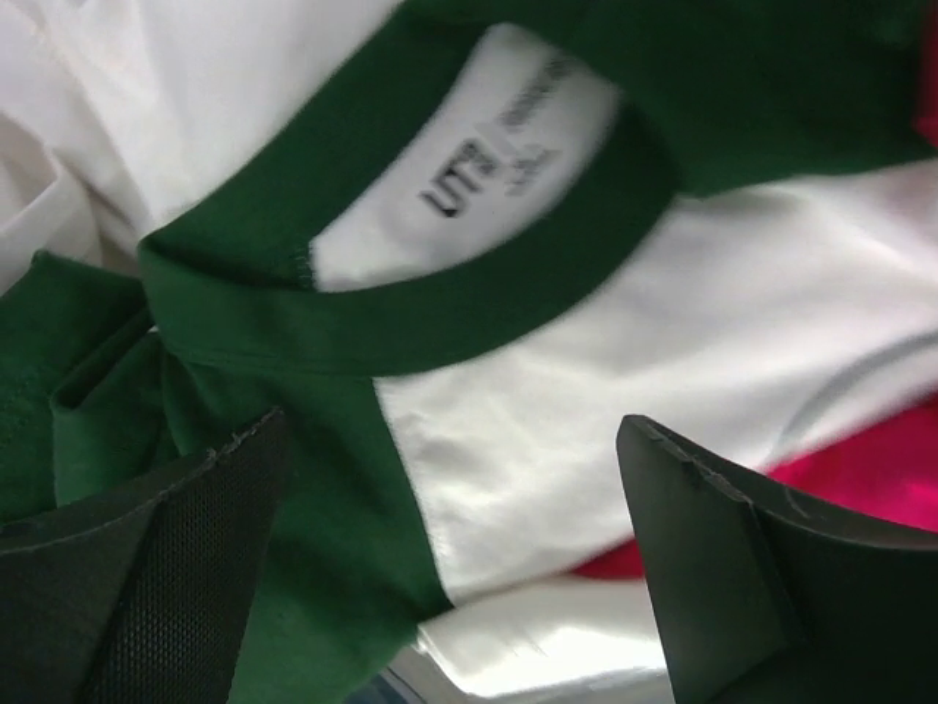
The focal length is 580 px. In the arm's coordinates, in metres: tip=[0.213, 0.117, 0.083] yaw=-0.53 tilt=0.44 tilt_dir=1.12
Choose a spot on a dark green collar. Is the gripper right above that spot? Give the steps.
Dark green collar: at (440, 316)
Going straight down, the gripper lands at: (460, 390)
Offset right in the image ≈ -0.005 m
Offset up in the image ≈ 0.023 m
Image right, in the arm's axes = (cos(yaw), sin(yaw)) = (cos(-0.53), sin(-0.53)) = (0.863, -0.506)
Image up, in the arm's axes = (-sin(yaw), cos(yaw)) = (0.506, 0.863)
Move = offset right · image right + offset up · image up = -0.005 · (0.863, -0.506) + 0.023 · (0.506, 0.863) = (0.007, 0.022) m
Target = tip + move = (0.213, 0.117) + (0.007, 0.022) = (0.220, 0.139) m
Length of the move = √(0.007² + 0.022²) = 0.023 m
Lined up (within 0.02 m)? 0.023 ≥ 0.02, so no
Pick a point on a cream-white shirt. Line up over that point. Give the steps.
Cream-white shirt: at (616, 367)
Going straight down, the gripper lands at: (460, 390)
Offset right in the image ≈ 0.044 m
Offset up in the image ≈ 0.007 m
Image right, in the arm's axes = (cos(yaw), sin(yaw)) = (cos(-0.53), sin(-0.53)) = (0.863, -0.506)
Image up, in the arm's axes = (-sin(yaw), cos(yaw)) = (0.506, 0.863)
Move = offset right · image right + offset up · image up = 0.044 · (0.863, -0.506) + 0.007 · (0.506, 0.863) = (0.042, -0.016) m
Target = tip + move = (0.213, 0.117) + (0.042, -0.016) = (0.255, 0.101) m
Length of the move = √(0.042² + (-0.016)²) = 0.045 m
Lined up already (within 0.02 m)? 0.045 ≥ 0.02, so no
